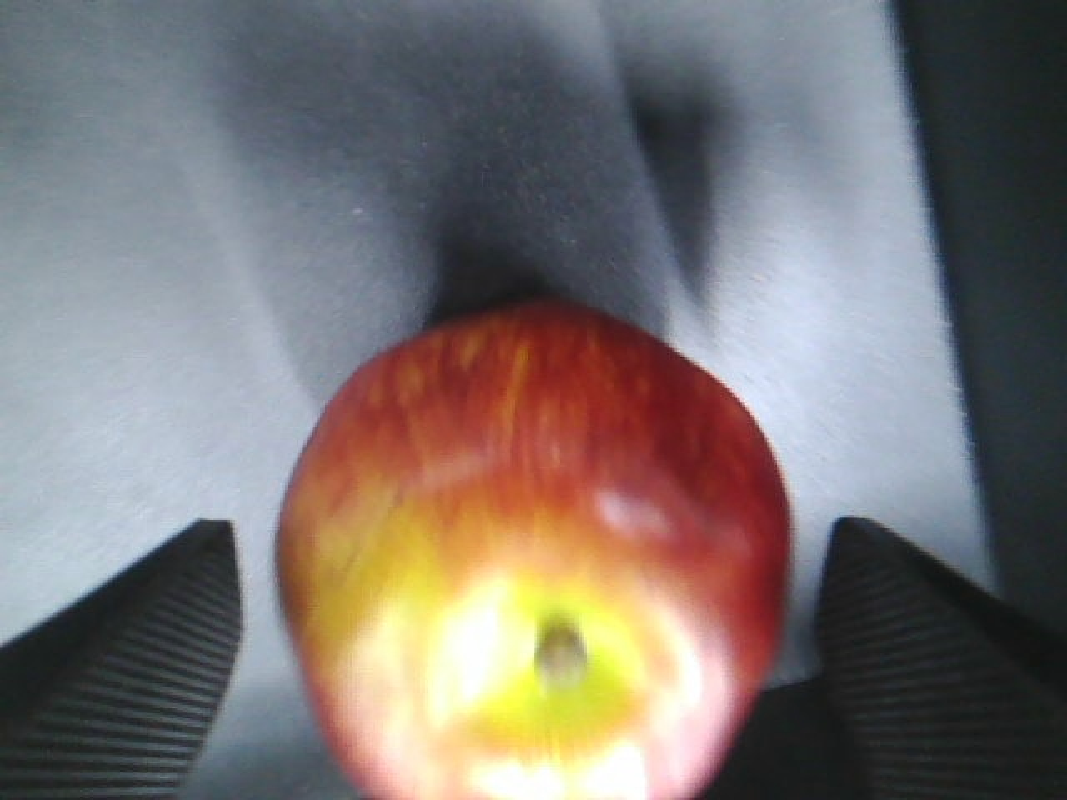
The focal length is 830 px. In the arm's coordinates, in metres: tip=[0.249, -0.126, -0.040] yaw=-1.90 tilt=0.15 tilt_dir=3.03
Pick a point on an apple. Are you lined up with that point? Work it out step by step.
Apple: pixel (536, 524)
Spot straight below the gripper: (529, 583)
Error right in the picture ≈ -0.001 m
Error up in the picture ≈ 0.028 m
Picture right, in the arm's axes = (cos(yaw), sin(yaw)) = (cos(-1.90), sin(-1.90)) = (-0.323, -0.946)
Picture up, in the arm's axes = (-sin(yaw), cos(yaw)) = (0.946, -0.323)
Move = error right × picture right + error up × picture up = -0.001 × (-0.323, -0.946) + 0.028 × (0.946, -0.323) = (0.027, -0.008) m
Target = tip + move = (0.249, -0.126) + (0.027, -0.008) = (0.276, -0.134) m
Distance to move = √(0.027² + (-0.008)²) = 0.028 m
Lined up (within 0.02 m)? 0.028 ≥ 0.02, so no
